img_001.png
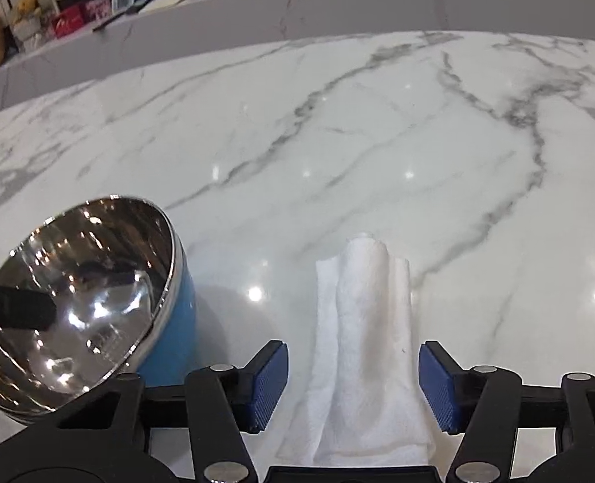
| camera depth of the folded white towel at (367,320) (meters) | 0.18 |
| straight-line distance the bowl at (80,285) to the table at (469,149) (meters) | 0.27 |
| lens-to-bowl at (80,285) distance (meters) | 0.22 |
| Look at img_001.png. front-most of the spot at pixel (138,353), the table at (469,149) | spot at pixel (138,353) |
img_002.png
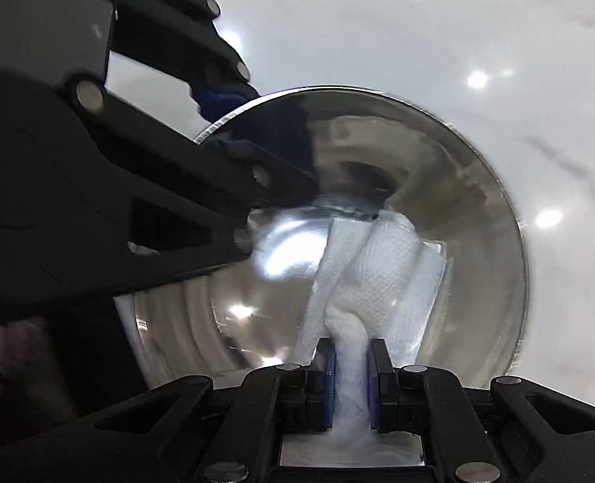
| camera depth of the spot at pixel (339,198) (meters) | 0.15 |
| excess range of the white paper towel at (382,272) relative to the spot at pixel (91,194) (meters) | 0.07 |
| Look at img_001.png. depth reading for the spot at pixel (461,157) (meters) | 0.29 |
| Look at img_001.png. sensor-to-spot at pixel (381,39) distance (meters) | 0.47 |
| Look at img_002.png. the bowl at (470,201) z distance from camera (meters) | 0.13 |
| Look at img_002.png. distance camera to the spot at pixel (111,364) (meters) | 0.19 |
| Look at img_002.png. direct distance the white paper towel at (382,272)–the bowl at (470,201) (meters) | 0.04 |
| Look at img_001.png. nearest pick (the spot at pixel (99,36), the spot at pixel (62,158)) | spot at pixel (62,158) |
